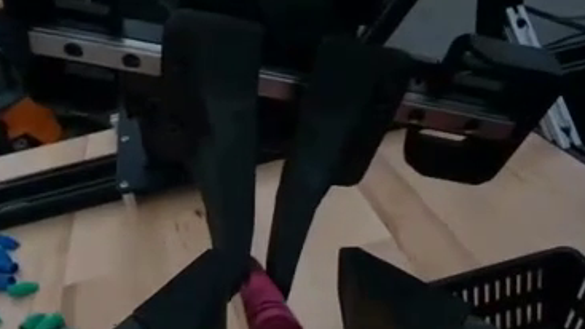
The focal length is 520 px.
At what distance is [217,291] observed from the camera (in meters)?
0.081

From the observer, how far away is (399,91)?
0.542 ft

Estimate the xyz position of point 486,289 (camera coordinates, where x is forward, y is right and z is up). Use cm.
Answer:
(32.1, 11.7, -7.6)

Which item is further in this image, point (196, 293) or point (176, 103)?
point (176, 103)

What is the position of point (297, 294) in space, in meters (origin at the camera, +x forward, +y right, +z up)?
(0.388, 0.003, -0.098)

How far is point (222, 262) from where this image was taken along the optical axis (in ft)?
0.312

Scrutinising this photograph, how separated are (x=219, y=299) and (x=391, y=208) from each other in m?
0.399

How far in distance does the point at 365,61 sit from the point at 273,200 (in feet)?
1.145

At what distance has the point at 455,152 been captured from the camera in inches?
8.38

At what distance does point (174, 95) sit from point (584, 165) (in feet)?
1.441

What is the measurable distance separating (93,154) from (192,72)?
50.2cm

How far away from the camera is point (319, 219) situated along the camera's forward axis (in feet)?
1.526

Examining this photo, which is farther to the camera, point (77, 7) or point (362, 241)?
point (362, 241)

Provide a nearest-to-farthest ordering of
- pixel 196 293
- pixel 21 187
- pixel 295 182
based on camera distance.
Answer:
pixel 196 293 → pixel 295 182 → pixel 21 187

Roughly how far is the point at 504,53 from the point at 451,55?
0.054 feet

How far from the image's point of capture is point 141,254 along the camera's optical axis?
1.477 ft

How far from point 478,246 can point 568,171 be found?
0.449 feet

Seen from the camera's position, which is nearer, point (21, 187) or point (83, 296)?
point (83, 296)

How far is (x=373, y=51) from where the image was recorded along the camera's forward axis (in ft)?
0.524

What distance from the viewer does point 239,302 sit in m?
0.387

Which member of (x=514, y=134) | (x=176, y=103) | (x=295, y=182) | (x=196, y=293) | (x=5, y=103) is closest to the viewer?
(x=196, y=293)

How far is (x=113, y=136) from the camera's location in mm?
650

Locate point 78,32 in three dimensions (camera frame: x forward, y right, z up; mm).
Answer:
(165, -70, 43)
